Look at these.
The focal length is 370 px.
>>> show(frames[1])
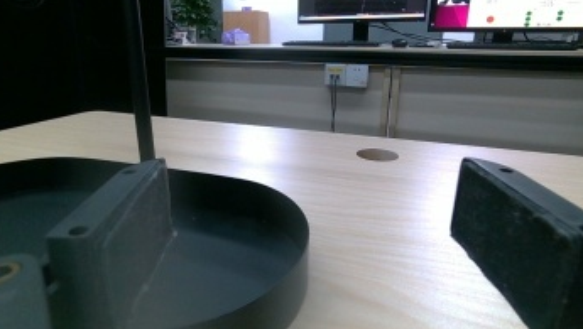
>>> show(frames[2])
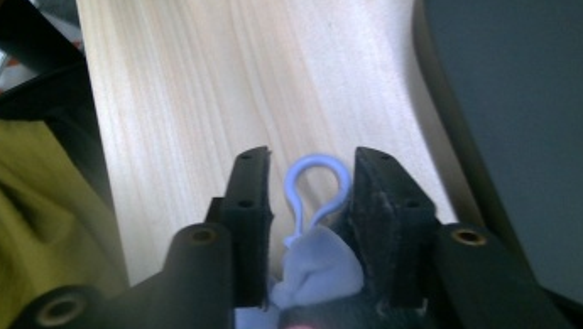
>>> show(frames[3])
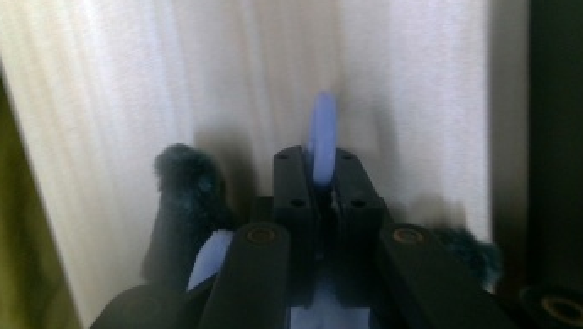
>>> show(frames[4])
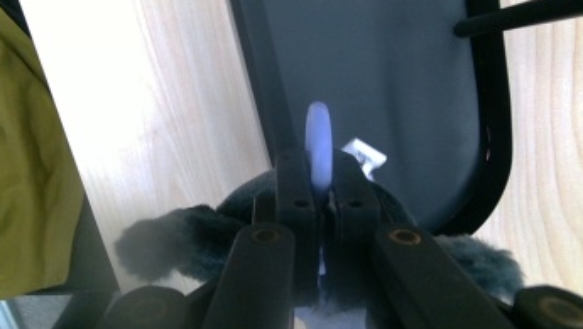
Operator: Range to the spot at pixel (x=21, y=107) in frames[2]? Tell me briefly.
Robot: About 357 millimeters from the camera.
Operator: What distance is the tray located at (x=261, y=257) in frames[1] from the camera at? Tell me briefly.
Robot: Depth: 232 millimeters.
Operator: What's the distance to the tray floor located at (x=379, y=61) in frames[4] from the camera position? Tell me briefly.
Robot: Depth: 251 millimeters.
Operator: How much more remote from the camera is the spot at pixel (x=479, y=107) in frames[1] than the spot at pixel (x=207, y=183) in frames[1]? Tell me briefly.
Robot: That's about 1001 millimeters.
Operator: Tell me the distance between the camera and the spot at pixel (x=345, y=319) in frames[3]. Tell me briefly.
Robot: Somewhere near 81 millimeters.
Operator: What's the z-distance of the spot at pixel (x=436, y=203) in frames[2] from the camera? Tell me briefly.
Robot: Looks like 150 millimeters.
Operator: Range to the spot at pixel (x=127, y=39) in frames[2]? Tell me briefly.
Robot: 185 millimeters, roughly.
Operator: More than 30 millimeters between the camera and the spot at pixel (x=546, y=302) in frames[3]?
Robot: Yes.
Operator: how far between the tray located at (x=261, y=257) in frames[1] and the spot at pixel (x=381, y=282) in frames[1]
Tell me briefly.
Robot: Around 74 millimeters, point to point.
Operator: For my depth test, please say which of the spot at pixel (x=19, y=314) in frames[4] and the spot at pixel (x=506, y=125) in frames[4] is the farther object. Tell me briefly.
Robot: The spot at pixel (x=19, y=314) in frames[4] lies farther out.
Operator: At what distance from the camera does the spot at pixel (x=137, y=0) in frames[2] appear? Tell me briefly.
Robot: About 187 millimeters from the camera.
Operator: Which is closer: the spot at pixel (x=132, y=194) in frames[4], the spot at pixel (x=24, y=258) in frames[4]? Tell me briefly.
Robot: The spot at pixel (x=132, y=194) in frames[4].
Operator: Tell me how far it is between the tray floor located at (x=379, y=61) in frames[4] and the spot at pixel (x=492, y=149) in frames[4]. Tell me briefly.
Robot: Just about 98 millimeters.
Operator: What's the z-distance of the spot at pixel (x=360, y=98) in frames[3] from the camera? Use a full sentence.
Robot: The spot at pixel (x=360, y=98) in frames[3] sits about 101 millimeters away.
